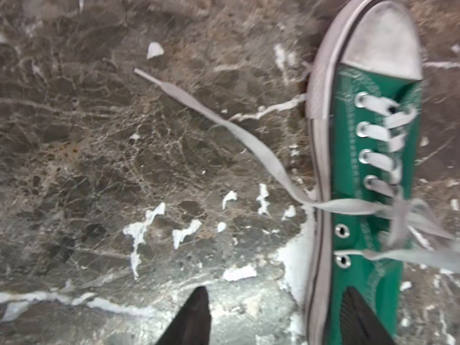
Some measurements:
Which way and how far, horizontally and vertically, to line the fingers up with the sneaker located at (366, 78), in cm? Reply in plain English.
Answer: Roughly 6.3 centimetres to the right and 3.6 centimetres up.
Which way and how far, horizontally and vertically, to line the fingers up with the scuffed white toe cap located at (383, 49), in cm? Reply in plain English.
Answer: Just 7.5 centimetres to the right and 5.1 centimetres up.
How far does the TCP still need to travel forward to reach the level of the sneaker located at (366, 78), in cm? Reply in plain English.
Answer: 12.1 centimetres.
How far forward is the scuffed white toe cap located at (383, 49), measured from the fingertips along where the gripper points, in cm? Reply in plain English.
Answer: Around 13.3 centimetres forward.
